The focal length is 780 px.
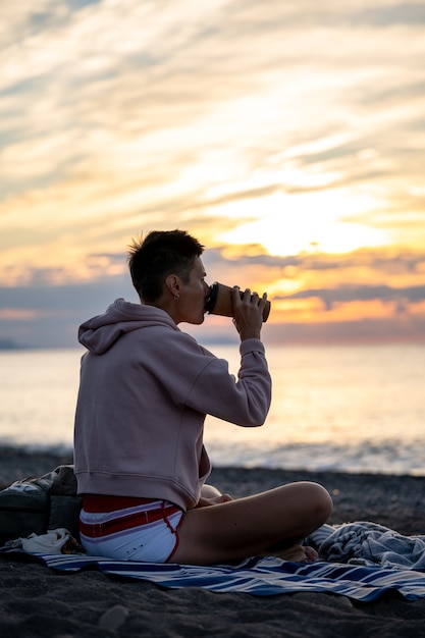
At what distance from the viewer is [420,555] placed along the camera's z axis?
14.6ft

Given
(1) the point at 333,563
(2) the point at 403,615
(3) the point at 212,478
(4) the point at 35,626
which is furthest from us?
(3) the point at 212,478

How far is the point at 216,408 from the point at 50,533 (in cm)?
131

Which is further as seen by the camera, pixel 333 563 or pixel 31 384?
pixel 31 384

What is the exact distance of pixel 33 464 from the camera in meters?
13.7

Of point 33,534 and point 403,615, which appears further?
point 33,534

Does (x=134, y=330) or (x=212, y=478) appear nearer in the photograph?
(x=134, y=330)

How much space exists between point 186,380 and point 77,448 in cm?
73

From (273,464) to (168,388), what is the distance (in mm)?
12107

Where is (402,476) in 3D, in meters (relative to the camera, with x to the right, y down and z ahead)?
(2.93, 2.43, 12.01)

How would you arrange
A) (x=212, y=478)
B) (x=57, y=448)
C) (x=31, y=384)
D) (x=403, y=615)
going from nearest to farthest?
(x=403, y=615), (x=212, y=478), (x=57, y=448), (x=31, y=384)

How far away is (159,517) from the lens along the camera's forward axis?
375 cm

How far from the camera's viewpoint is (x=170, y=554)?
3842 mm

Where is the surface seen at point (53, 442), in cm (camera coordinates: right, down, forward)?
(-415, 324, 2033)

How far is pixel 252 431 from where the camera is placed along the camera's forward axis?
2216cm

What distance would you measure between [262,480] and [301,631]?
29.2 feet

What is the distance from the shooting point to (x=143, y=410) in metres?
3.76

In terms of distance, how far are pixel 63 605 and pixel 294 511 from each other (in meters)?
1.33

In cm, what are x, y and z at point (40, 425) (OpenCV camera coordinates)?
(-572, 354, 2583)

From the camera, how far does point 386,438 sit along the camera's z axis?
19938 millimetres

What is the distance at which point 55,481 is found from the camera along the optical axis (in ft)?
14.8

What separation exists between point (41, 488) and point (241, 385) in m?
1.47

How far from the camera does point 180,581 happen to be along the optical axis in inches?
140
